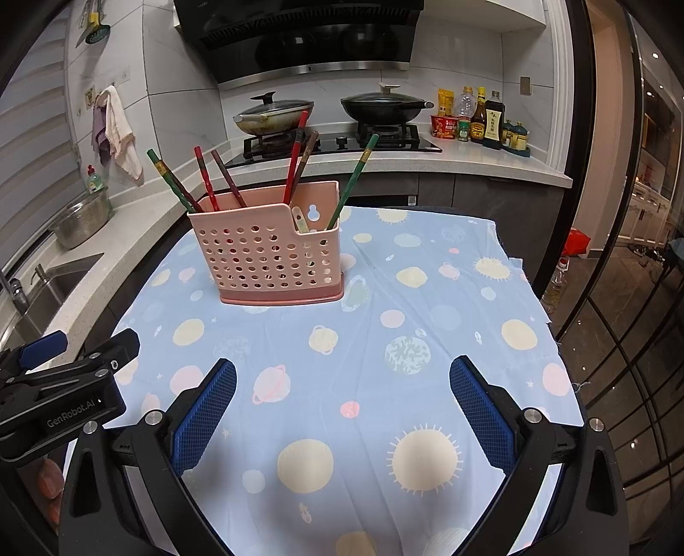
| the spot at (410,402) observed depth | 24.2 centimetres |
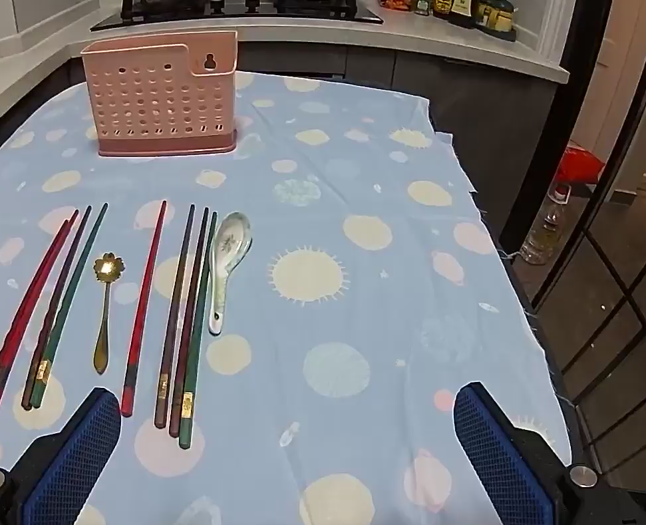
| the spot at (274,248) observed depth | 38.0 centimetres |
